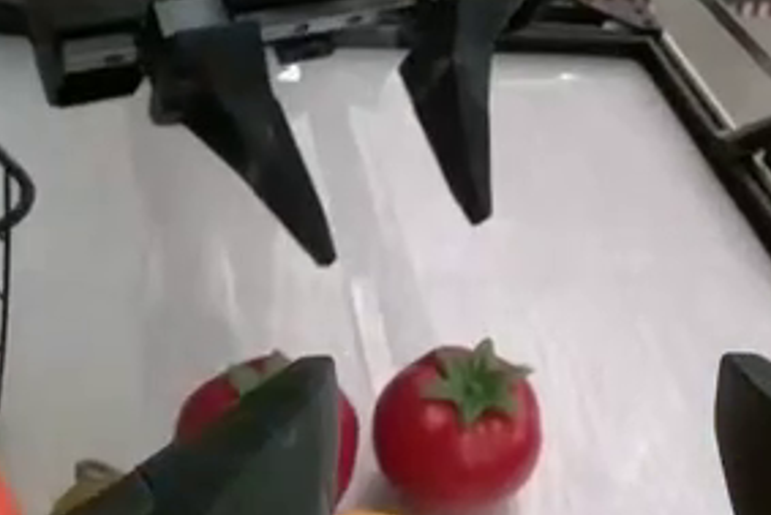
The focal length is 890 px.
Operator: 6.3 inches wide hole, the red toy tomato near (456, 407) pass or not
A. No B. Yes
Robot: B. Yes
